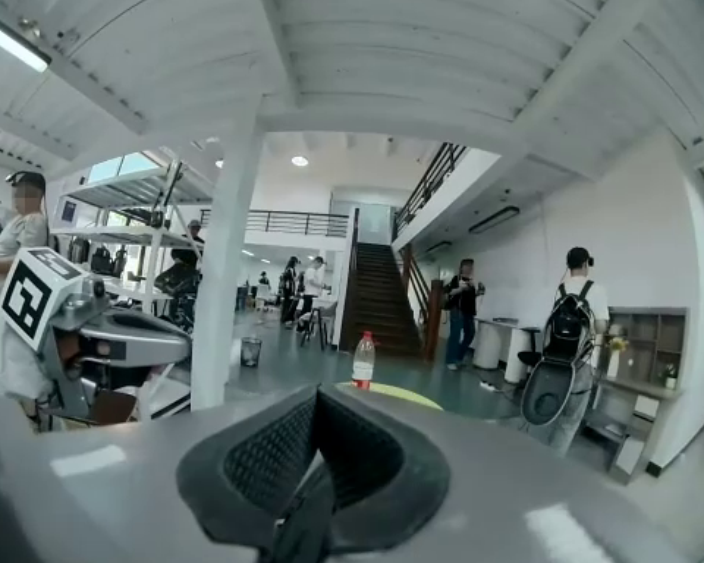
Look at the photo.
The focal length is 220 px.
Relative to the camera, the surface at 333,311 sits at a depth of 3.52 meters.
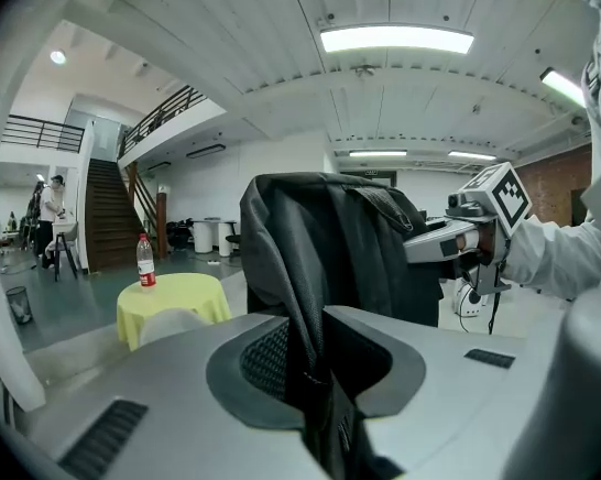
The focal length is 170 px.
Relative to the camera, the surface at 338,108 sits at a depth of 2.10 meters.
